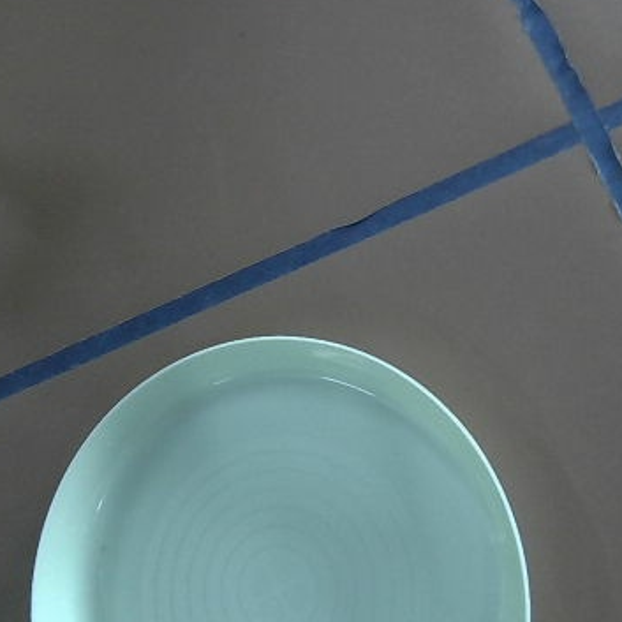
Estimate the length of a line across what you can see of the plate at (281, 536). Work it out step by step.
True size ≈ 18.6 cm
Opposite edges: (43, 528), (517, 528)
Apparent size = 517 - 43 = 474 px
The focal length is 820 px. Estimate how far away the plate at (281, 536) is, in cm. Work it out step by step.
Depth = focal length * true size / apparent size = 820 * 18.6 / 474 = 32.2 cm
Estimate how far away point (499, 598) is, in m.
0.293
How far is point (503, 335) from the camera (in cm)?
30.8
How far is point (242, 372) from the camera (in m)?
0.329
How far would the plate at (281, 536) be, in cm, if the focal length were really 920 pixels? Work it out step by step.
Depth = focal length * true size / apparent size = 920 * 18.6 / 474 = 36.1 cm
